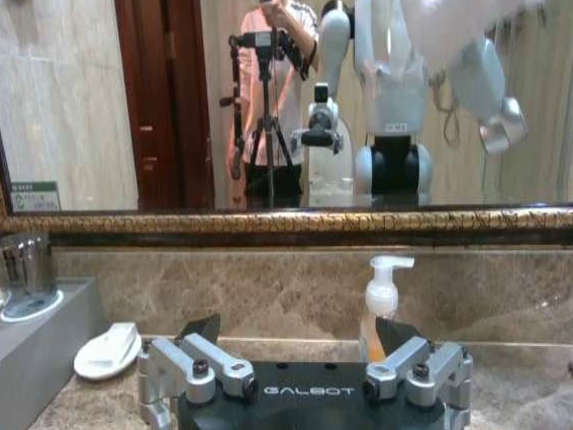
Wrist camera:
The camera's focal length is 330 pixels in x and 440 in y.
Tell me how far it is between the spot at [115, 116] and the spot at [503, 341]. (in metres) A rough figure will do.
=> around 1.18 metres
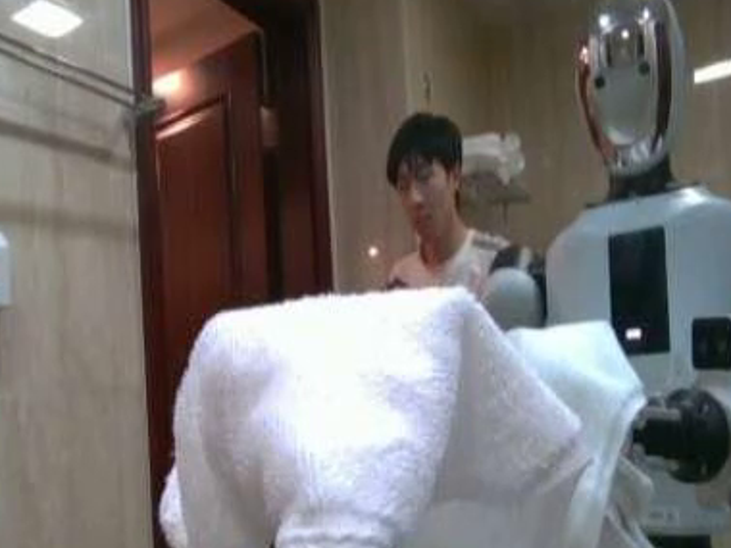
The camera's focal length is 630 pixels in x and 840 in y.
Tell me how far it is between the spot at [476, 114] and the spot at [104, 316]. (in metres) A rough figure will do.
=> around 1.84 metres
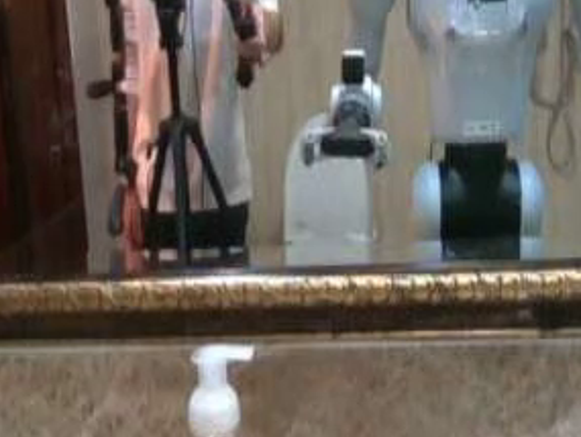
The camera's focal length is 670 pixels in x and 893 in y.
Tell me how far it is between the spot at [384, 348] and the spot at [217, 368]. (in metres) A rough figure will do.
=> around 0.18 metres
